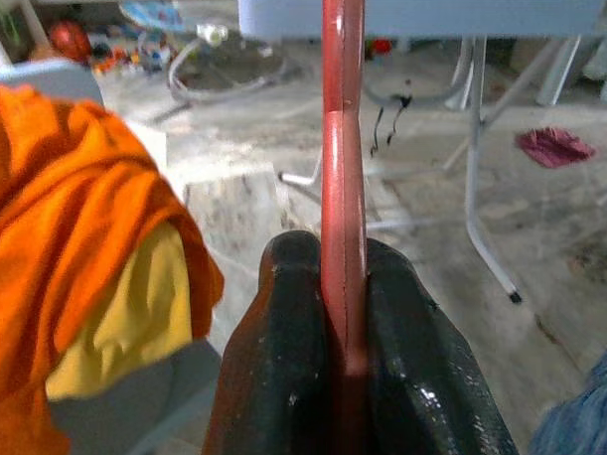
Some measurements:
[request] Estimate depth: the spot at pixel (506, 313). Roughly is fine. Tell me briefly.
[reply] Roughly 38 inches from the viewpoint.
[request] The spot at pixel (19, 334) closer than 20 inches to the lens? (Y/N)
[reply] Y
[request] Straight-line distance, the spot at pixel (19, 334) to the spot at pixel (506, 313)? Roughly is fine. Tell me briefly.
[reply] 39 inches
